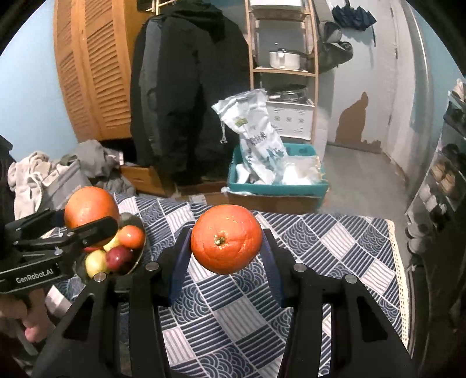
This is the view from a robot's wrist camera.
> Could you figure out which of the teal box near (x=317, y=190) and the large round orange near (x=227, y=234) is farther away?
teal box
> 0.02 meters: is the large round orange near (x=227, y=234) wider than that? (yes/no)
Yes.
